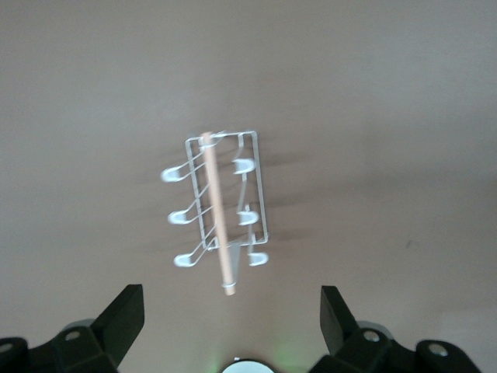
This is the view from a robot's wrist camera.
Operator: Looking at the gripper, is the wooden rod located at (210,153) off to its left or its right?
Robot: left
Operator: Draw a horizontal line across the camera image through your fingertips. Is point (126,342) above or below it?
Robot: below
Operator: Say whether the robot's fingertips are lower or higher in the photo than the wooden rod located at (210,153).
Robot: lower
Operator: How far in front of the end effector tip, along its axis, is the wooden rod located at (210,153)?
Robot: 25.8 cm
